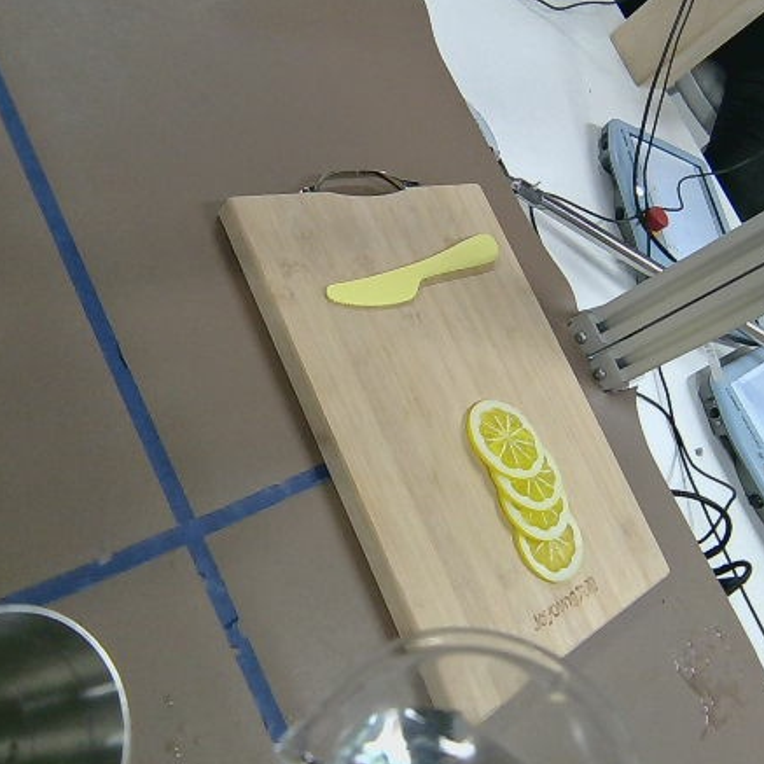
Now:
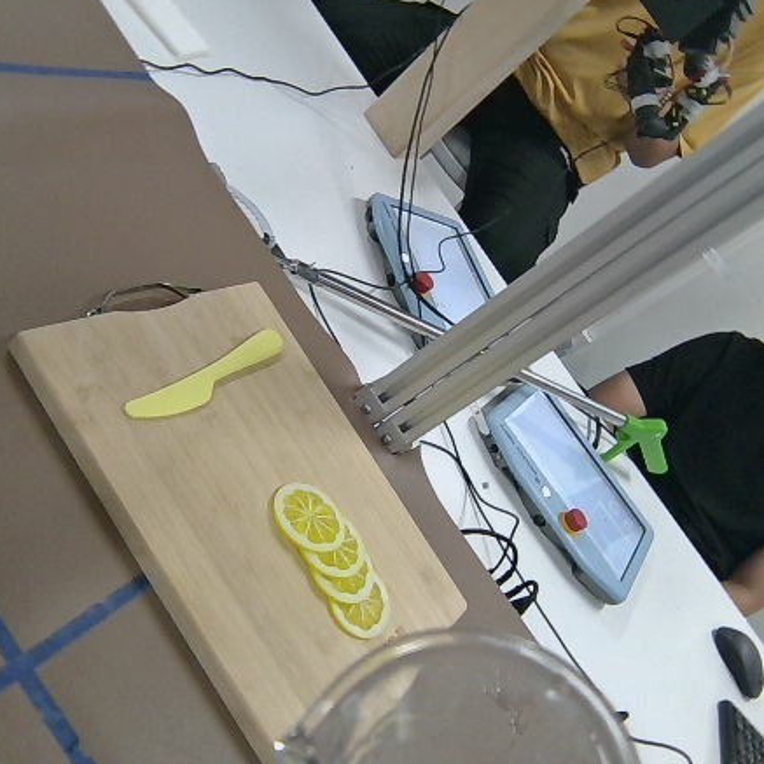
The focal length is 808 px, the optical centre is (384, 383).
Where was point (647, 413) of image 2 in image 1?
out of view
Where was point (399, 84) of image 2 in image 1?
[654, 1]
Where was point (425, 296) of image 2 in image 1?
[657, 235]
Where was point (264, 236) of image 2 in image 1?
[490, 147]
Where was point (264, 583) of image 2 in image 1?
[449, 498]
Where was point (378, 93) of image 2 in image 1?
[627, 13]
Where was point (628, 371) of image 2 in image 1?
out of view
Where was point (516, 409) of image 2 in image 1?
[745, 375]
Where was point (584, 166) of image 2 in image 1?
out of view
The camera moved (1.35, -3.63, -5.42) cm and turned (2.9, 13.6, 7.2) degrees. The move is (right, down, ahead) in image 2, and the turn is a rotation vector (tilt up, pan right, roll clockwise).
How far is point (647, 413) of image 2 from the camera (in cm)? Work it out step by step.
In image 1: out of view, so can't triangulate
Estimated depth ~ 150.1 cm
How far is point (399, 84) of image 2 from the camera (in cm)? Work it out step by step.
In image 1: (654, 1)
Lens distortion: small
Corrected for the turn = (654, 1) rotated by (-2.9, -13.6, -7.2) degrees = (406, 47)
Disparity in y = 47 - 84 = -37 px
Pixels from centre = 47 - 383 = -336 px
Depth = (focal length * move down - pixels from centre * move ahead) / disparity = (808 * (-3.63) - (-336) * (-5.42)) / (-37) = (-2933.04 - 1821.12) / (-37) = -4754.16 / (-37) = 128.5 cm
